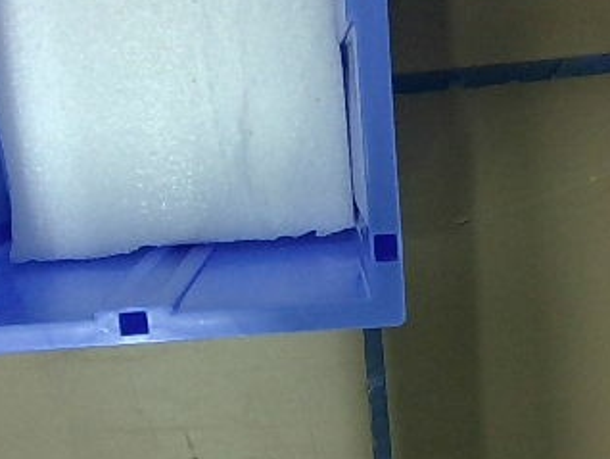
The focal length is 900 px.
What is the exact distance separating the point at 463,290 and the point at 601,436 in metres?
0.12

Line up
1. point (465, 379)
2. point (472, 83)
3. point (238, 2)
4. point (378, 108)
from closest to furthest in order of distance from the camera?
1. point (378, 108)
2. point (238, 2)
3. point (472, 83)
4. point (465, 379)

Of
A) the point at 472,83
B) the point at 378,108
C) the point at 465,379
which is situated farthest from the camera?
the point at 465,379

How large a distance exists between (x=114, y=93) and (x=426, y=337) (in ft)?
0.68

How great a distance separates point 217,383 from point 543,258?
0.622 feet

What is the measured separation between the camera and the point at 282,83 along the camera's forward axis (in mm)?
426

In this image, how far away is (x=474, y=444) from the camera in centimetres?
49.5

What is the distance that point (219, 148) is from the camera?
432 millimetres

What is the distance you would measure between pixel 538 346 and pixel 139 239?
0.22 meters

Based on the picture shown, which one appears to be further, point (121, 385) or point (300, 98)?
point (121, 385)

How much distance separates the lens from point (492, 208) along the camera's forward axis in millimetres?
469

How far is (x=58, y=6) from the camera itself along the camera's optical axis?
421 mm

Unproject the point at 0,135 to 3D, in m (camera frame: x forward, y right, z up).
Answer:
(0.431, -0.144, 0.044)

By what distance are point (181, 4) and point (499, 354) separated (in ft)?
0.81

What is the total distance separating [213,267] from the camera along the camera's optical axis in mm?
406

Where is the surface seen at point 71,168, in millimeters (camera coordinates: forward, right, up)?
(434, -112, 29)

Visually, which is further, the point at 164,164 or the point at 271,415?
the point at 271,415

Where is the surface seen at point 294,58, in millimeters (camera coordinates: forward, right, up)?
(423, -5, 79)

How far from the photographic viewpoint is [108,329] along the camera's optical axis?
13.21 inches

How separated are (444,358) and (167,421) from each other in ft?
0.52

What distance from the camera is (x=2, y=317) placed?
0.35 metres

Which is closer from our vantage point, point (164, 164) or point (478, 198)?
point (164, 164)

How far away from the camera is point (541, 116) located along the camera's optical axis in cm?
46.0
